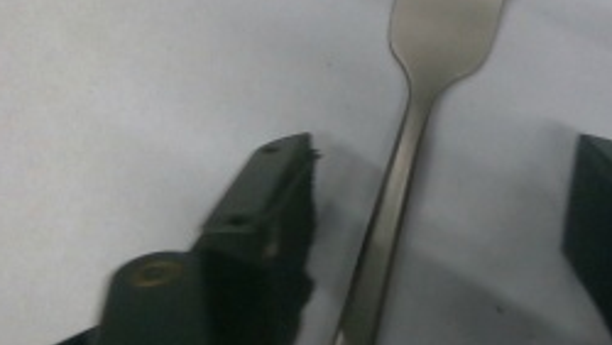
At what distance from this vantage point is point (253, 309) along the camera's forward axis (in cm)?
7.1

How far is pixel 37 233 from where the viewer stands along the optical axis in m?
0.12

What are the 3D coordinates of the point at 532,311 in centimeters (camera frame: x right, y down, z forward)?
(4.4, 2.7, 10.0)

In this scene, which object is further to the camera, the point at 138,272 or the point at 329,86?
the point at 329,86

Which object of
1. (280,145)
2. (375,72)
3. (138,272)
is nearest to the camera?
(138,272)

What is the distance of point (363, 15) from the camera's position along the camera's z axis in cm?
11.8

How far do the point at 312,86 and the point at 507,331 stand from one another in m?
0.06

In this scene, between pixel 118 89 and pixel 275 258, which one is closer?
pixel 275 258

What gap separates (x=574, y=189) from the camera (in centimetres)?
9.3

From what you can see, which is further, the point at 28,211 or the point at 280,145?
the point at 28,211

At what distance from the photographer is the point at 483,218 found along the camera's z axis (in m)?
0.10

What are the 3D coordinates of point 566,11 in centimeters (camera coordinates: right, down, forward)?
(5.9, -3.6, 11.1)

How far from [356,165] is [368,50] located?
0.086ft

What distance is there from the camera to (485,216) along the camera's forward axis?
0.10m

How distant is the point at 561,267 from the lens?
10.1 cm

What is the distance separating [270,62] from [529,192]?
6.3 centimetres

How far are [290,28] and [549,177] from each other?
6.5cm

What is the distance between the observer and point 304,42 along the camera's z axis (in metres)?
0.12

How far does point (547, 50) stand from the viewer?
11.0cm

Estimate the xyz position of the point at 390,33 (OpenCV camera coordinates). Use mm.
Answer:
(19, -31, 115)

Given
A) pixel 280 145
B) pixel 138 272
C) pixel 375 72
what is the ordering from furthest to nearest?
pixel 375 72 → pixel 280 145 → pixel 138 272

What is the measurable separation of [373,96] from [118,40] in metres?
0.06

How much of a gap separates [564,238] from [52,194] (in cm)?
10.6
